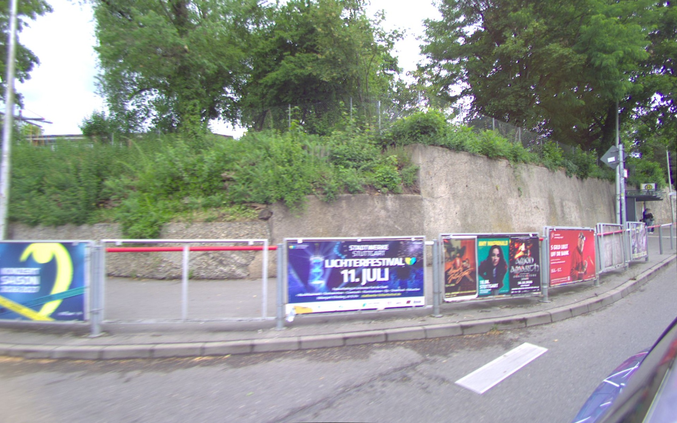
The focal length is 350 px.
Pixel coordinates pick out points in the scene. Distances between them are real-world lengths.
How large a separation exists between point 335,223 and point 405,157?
334 centimetres

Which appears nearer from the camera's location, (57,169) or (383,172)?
(383,172)

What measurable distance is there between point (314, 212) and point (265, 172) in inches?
56.7

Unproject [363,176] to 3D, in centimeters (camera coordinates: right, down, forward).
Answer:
(73, -74, 868)

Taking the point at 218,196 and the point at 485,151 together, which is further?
the point at 485,151

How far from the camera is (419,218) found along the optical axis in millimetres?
9369

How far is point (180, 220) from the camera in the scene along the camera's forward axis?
773cm

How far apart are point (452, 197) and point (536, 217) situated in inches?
240

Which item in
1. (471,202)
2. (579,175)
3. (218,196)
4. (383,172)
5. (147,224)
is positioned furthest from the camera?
(579,175)

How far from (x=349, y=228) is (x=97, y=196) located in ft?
20.8

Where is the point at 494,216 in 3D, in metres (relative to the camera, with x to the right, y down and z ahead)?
(5.56, 0.32, 12.11)

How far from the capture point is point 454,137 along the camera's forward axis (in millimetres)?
11299

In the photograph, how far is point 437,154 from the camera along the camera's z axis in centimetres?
1036

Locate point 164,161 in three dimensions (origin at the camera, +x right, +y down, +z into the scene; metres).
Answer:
(-4.04, -1.04, 8.36)

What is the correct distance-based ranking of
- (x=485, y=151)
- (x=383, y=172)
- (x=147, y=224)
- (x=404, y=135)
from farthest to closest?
(x=485, y=151) → (x=404, y=135) → (x=383, y=172) → (x=147, y=224)

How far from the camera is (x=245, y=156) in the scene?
9.14 meters

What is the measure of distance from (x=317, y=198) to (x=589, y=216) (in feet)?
58.7

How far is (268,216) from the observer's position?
780cm

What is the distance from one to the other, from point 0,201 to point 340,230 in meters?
10.9

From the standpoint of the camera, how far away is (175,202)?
834 centimetres

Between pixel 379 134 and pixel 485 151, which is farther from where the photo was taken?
pixel 485 151

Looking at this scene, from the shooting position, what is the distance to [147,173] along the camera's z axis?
332 inches

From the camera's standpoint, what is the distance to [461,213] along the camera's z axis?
423 inches
